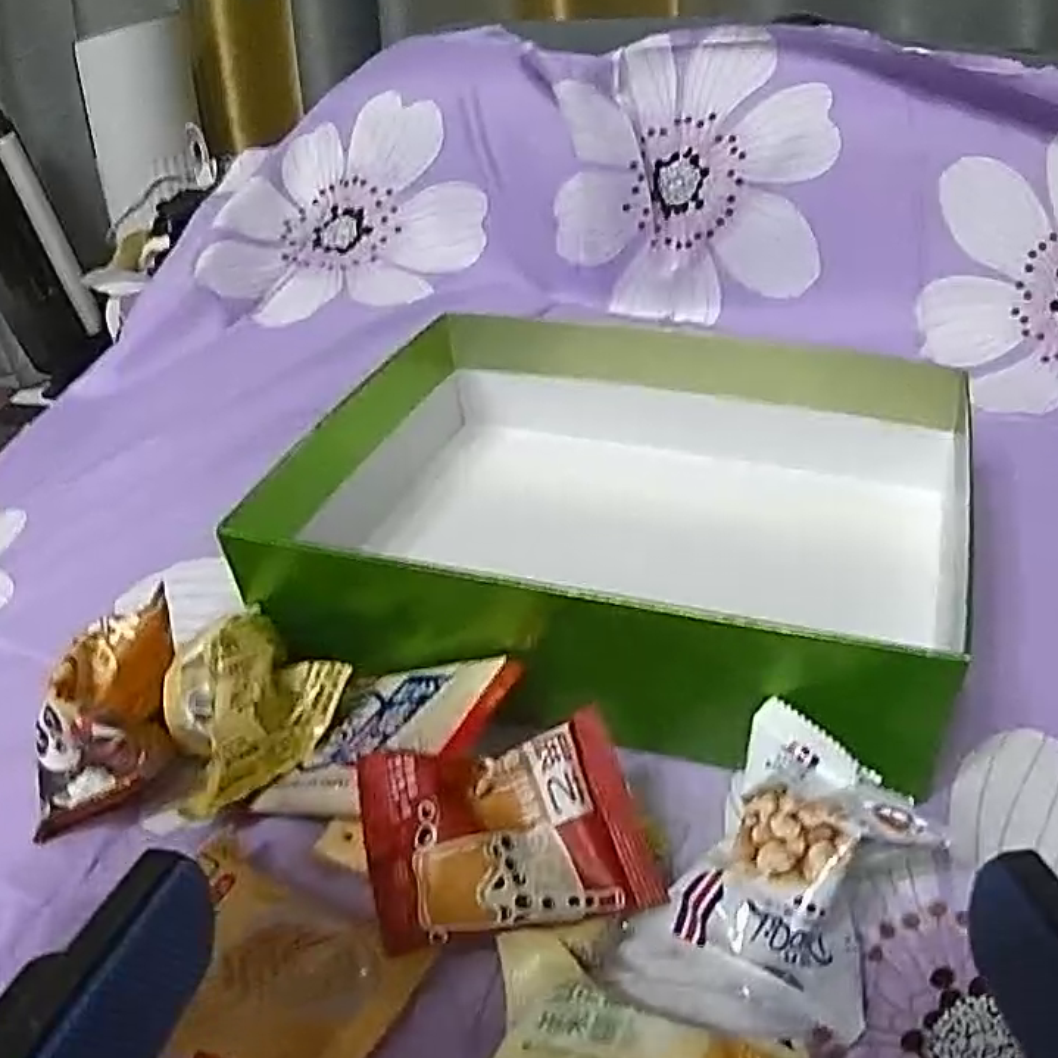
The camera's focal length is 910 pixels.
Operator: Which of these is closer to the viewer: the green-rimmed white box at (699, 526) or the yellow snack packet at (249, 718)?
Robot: the yellow snack packet
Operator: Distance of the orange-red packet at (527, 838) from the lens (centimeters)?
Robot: about 25.8 centimeters
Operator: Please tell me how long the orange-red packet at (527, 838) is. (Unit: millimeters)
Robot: about 81 millimeters
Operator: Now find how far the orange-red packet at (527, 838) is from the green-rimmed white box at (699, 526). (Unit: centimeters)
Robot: about 20.7 centimeters
